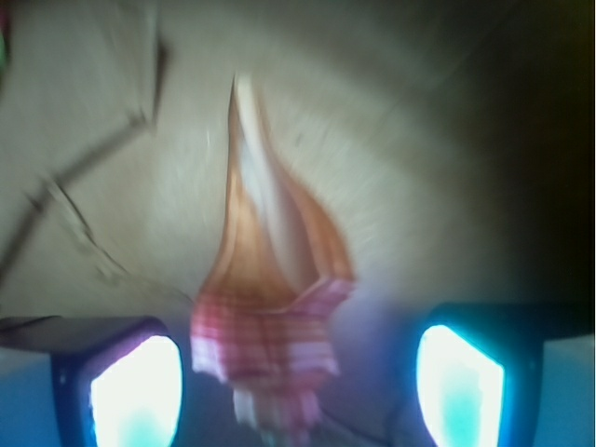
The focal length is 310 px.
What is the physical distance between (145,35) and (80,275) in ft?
0.229

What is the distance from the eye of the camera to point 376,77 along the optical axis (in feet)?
0.278

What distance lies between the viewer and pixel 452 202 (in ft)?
0.286

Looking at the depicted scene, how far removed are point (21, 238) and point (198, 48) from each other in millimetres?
71

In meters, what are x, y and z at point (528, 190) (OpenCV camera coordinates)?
(0.072, -0.011, 0.085)

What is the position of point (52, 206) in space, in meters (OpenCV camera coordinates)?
(-0.062, -0.006, 0.078)

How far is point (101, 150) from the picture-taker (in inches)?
3.19

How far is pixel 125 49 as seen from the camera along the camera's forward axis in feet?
0.277

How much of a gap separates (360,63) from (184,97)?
50 mm

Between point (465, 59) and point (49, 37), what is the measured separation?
0.121 m

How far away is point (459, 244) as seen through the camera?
0.282 feet

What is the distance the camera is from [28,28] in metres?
0.081

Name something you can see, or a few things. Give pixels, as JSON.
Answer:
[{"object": "shell", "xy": [275, 290]}]

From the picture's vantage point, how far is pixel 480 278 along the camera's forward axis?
85mm

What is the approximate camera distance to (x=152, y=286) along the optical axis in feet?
0.263
